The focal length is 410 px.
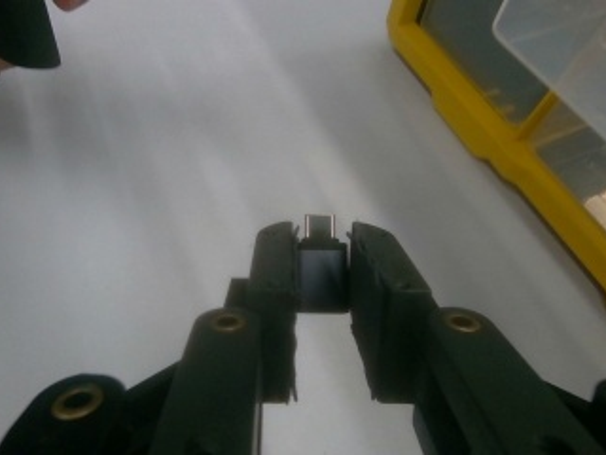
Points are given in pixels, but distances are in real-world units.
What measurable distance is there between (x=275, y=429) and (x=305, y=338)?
4.3 cm

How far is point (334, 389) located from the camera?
194 millimetres

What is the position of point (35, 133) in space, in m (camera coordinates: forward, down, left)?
(0.247, -0.058, 0.166)

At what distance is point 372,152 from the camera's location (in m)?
0.269

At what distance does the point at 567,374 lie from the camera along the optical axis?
21.1 centimetres

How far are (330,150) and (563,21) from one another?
15.1 cm

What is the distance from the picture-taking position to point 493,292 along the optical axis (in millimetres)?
229

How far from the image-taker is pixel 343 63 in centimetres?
30.9

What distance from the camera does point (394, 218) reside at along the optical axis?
0.245 metres

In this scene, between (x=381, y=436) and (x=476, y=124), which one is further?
(x=476, y=124)

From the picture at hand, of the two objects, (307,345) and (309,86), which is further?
(309,86)

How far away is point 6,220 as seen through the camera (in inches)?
8.50

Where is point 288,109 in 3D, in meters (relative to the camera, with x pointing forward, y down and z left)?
(0.280, -0.080, 0.010)

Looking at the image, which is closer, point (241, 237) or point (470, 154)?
point (241, 237)

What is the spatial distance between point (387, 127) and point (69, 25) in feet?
0.809

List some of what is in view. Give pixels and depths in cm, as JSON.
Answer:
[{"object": "small black connector", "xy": [320, 268], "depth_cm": 9.1}, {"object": "cabinet", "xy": [548, 179], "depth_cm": 24.2}]

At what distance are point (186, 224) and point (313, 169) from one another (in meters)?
0.084

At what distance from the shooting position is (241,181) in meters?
0.246
